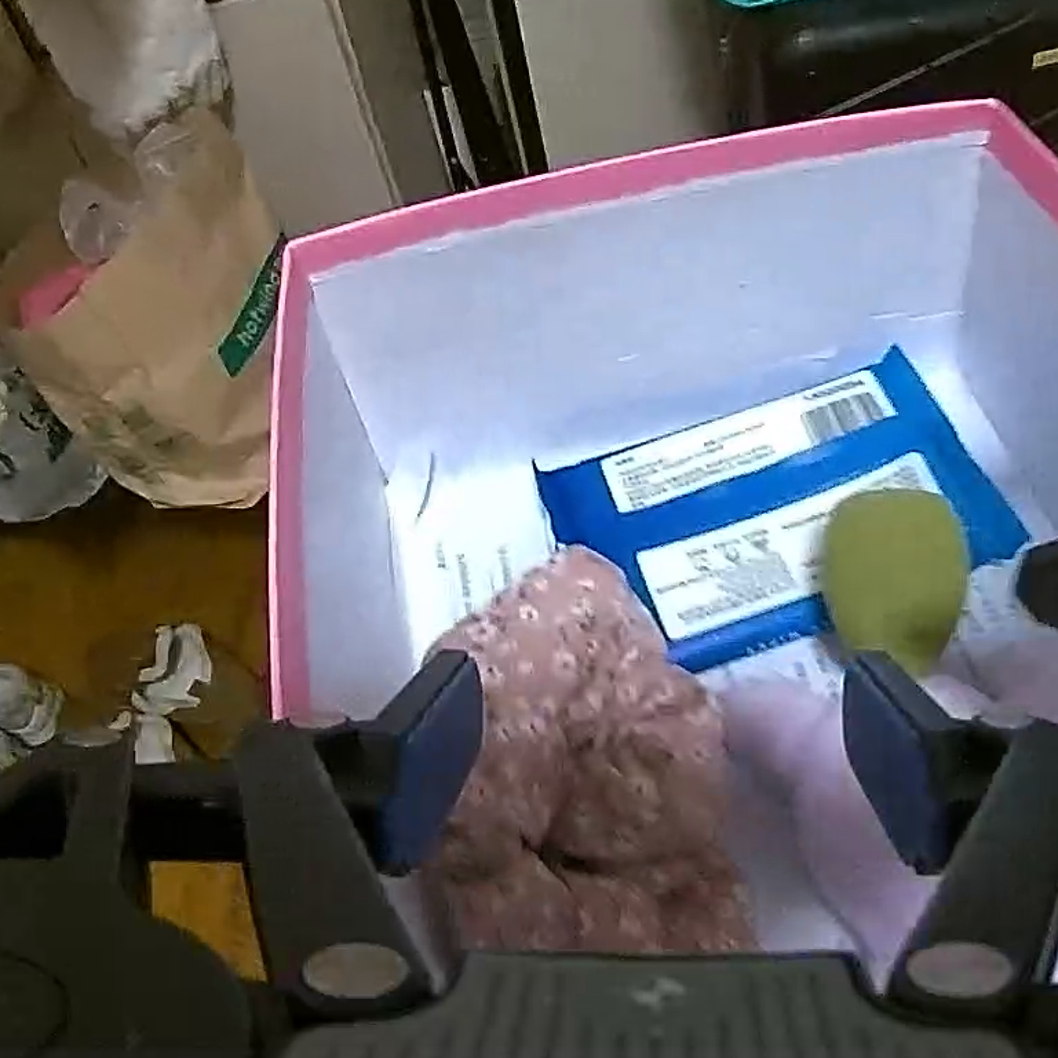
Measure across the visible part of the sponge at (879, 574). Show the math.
Real size ≈ 3.9 cm
Edges: (821, 563), (965, 592)
Apparent size = √((965 - 821)² + (592 - 563)²) = 147 px
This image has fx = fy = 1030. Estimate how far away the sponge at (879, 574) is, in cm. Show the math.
Distance = focal length × real size / apparent size = 1030 × 3.9 / 147 = 27.3 cm
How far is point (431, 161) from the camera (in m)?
1.296
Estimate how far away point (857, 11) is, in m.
0.816
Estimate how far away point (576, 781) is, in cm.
22.6
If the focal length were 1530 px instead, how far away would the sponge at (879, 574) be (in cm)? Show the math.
Distance = focal length × real size / apparent size = 1530 × 3.9 / 147 = 40.6 cm
